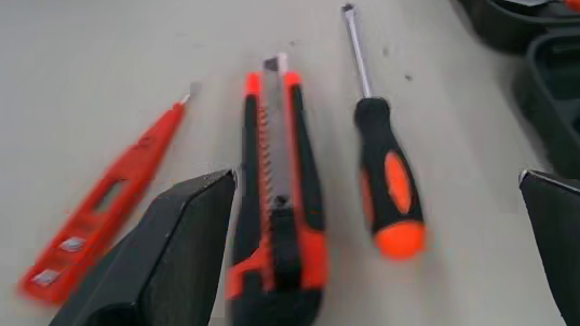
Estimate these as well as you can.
The length of the slim orange screwdriver near <103, 199> is what (centimetres)?
Answer:
approx. 10.7 centimeters
Say how far the black-orange screwdriver near <382, 172> is from the knife. Give it in centimetres.
Answer:
approx. 5.5 centimeters
